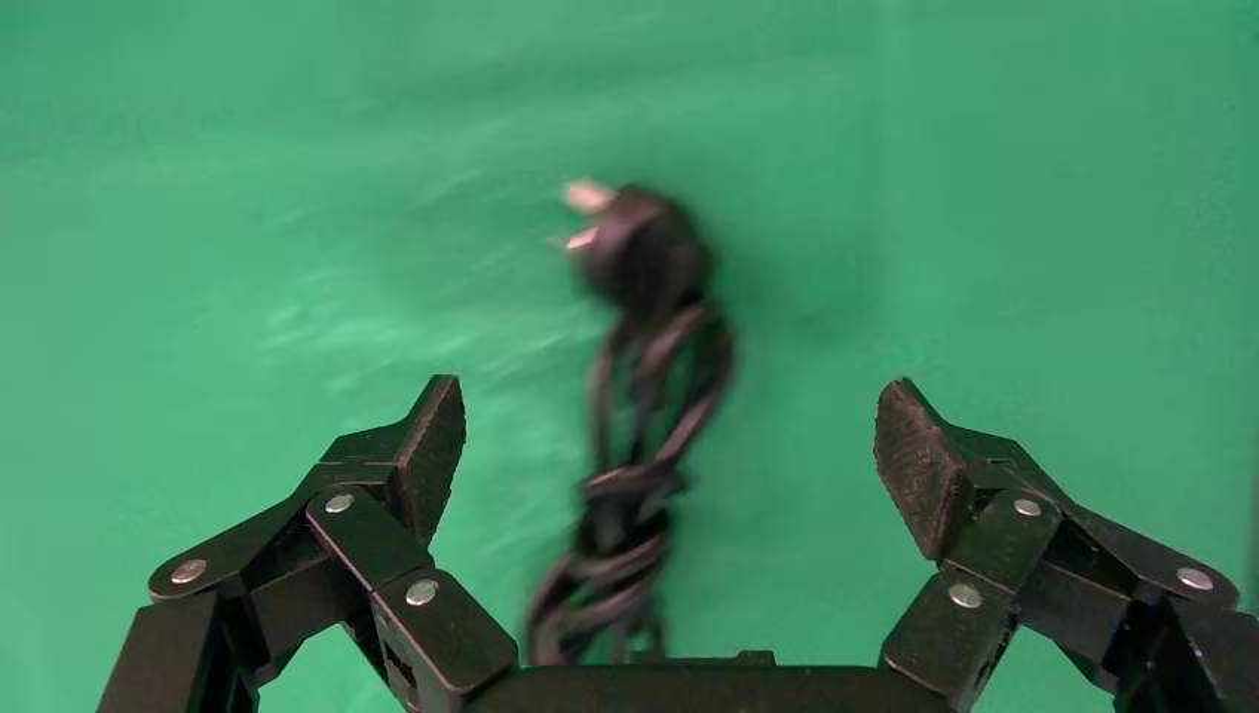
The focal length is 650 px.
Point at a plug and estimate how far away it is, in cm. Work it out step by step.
Pixel: (640, 253)
Edges: (591, 180), (678, 310)
Size in the image = √((678 - 591)² + (310 - 180)²) = 156 px
Real size ≈ 5.8 cm
Distance from the camera = focal length · real size / size in the image = 650 · 5.8 / 156 = 24.2 cm
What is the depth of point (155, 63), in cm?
23.8
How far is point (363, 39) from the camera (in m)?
0.234
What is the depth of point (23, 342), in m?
0.268
